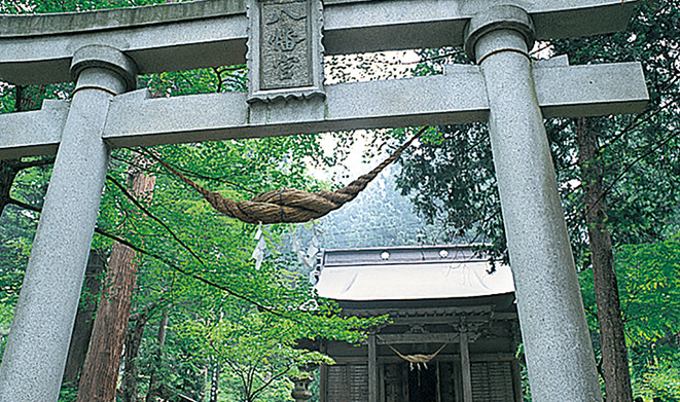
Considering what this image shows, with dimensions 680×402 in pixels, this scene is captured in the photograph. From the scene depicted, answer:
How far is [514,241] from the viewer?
2.72 metres

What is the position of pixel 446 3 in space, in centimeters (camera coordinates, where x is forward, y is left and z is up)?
(327, -69, 127)

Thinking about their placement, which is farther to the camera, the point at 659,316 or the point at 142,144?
the point at 659,316

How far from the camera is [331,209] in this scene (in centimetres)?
331

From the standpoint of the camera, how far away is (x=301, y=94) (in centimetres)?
311

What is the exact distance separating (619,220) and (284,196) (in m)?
4.98

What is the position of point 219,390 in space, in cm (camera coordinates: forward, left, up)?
(1745, 418, -657)

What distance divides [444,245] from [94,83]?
13.9 meters

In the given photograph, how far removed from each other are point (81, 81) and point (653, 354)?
1381cm

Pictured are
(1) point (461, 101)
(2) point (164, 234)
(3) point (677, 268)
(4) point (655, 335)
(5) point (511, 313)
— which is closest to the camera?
(1) point (461, 101)

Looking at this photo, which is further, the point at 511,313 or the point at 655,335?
the point at 511,313

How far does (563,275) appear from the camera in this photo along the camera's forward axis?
2.57 m

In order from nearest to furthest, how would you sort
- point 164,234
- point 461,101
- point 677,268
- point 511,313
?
point 461,101 < point 164,234 < point 677,268 < point 511,313

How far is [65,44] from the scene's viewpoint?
138 inches

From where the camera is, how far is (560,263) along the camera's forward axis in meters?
2.60

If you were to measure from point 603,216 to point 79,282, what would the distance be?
609 cm

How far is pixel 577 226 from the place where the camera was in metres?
7.27

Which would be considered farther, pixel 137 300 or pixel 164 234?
pixel 137 300

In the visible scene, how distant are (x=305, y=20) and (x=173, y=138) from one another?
1156 millimetres

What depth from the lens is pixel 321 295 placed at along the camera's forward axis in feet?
38.8

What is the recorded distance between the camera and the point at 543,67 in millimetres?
3078

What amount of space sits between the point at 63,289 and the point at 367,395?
1051 centimetres

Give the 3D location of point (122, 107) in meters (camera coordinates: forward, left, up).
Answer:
(3.29, 1.42, 0.61)
